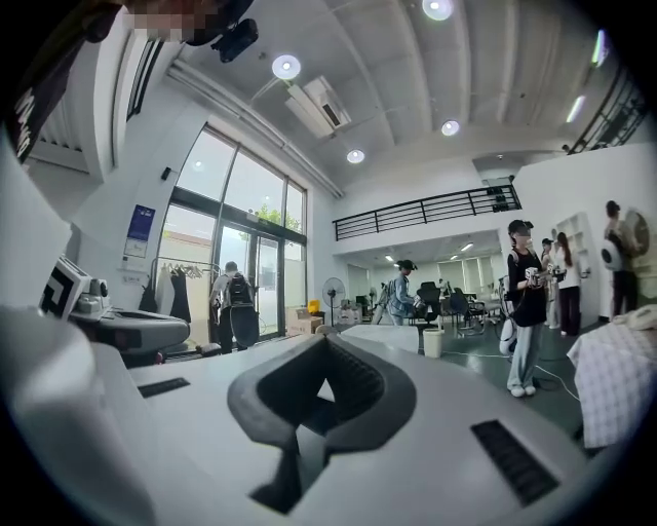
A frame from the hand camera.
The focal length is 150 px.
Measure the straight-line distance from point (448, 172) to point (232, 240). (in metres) roughly 6.1 m
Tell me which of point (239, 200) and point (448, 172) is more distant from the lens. Point (448, 172) is further away.
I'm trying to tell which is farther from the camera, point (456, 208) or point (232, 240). The farther one is point (456, 208).
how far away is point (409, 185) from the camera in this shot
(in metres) 4.3 m, roughly.
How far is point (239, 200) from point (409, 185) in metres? Roughly 4.8 m in a straight line.
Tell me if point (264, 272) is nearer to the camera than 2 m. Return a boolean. false
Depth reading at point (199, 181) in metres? 2.2 m or so.
